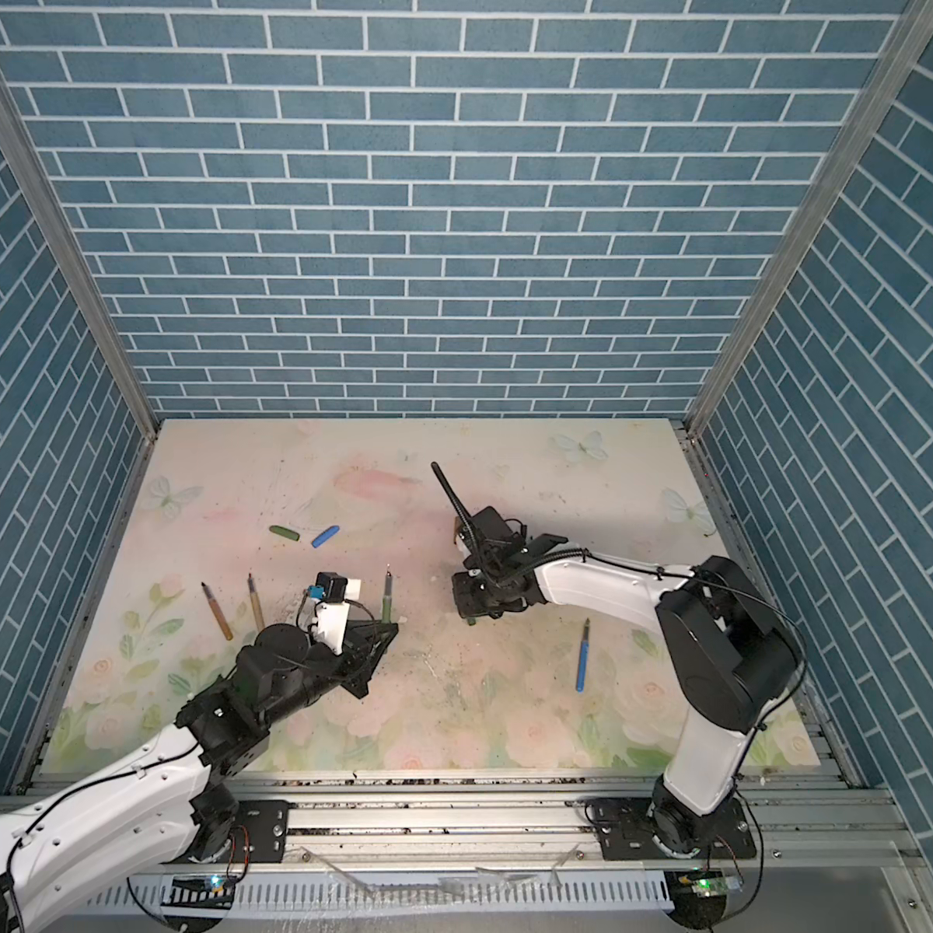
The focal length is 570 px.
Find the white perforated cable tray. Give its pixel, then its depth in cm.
(249, 896), 71.2 cm
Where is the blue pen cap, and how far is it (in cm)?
(328, 533), 105.1 cm
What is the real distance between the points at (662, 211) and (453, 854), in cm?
100.0
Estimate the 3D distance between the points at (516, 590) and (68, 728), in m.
0.687
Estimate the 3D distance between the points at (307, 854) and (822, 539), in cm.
89.0
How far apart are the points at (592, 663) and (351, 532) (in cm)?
46.5
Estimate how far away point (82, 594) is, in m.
1.026
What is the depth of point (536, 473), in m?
1.168
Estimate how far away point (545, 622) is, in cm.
94.9
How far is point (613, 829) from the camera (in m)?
0.750
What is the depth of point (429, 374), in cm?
117.8
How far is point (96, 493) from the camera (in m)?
1.069
